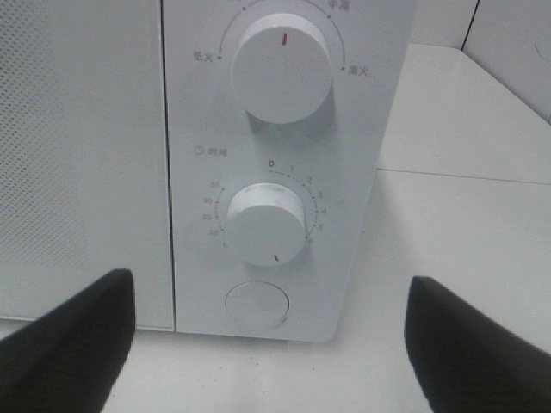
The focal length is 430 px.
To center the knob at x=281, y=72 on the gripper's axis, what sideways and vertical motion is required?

Right: 0.3 centimeters, then up: 5.7 centimeters

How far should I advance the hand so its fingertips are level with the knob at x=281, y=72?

About 5.8 centimeters

